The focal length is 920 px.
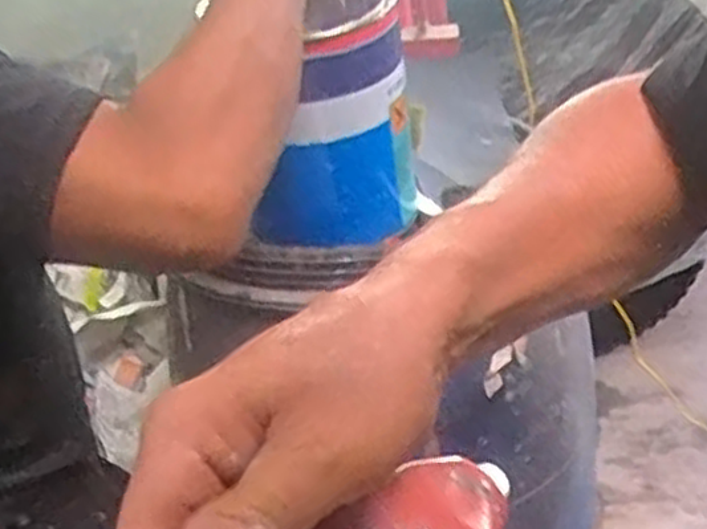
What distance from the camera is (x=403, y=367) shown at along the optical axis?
0.28 meters

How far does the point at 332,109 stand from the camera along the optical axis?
0.76 m

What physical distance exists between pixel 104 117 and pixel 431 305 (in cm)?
29.2

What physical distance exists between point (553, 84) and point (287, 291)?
55.48 inches

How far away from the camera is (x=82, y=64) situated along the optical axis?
963mm

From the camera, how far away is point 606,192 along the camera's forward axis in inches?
15.01

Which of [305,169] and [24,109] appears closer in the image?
[24,109]

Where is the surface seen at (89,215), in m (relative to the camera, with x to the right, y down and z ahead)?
(-0.133, -0.024, 0.495)

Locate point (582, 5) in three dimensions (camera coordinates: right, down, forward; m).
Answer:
(0.510, -0.571, 2.059)

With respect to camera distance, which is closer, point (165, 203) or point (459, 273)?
point (459, 273)

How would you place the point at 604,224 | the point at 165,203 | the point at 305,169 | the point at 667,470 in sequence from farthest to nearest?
the point at 667,470, the point at 305,169, the point at 165,203, the point at 604,224

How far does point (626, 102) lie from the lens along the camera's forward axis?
1.395 ft

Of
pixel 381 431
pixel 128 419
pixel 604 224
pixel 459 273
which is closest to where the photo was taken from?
pixel 381 431

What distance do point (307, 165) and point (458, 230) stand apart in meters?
0.48

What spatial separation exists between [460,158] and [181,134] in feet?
5.66

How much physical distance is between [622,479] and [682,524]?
0.555 feet

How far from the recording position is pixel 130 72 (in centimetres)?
99.0

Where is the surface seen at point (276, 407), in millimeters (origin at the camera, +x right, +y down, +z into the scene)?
(-21, 40, 261)

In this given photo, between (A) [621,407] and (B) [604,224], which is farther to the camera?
(A) [621,407]

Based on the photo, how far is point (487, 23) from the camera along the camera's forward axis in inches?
81.70

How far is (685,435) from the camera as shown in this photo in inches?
81.46

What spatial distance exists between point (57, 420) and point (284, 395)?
21.86 inches

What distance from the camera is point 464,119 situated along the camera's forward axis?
2.13m
